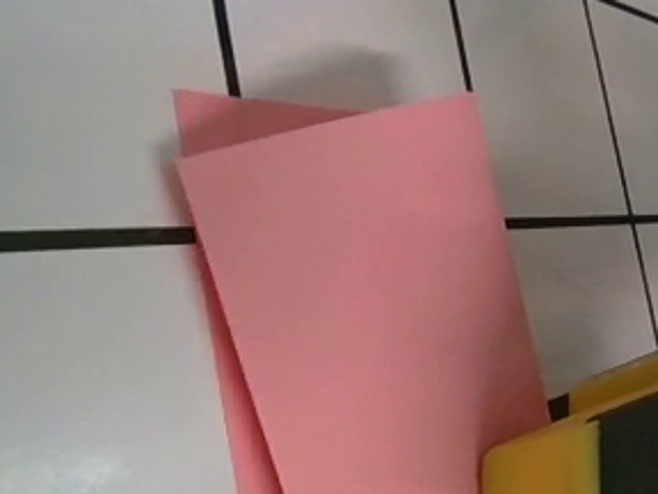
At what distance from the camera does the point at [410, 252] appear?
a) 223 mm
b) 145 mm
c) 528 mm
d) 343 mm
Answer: a) 223 mm
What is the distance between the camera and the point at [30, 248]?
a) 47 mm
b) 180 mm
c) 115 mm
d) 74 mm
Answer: b) 180 mm
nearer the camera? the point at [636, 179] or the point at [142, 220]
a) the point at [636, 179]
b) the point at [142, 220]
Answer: b) the point at [142, 220]
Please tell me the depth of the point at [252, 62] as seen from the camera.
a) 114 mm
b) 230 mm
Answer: b) 230 mm
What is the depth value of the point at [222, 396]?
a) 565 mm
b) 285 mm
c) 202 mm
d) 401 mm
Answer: c) 202 mm
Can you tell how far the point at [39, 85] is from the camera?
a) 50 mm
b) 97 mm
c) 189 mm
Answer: c) 189 mm
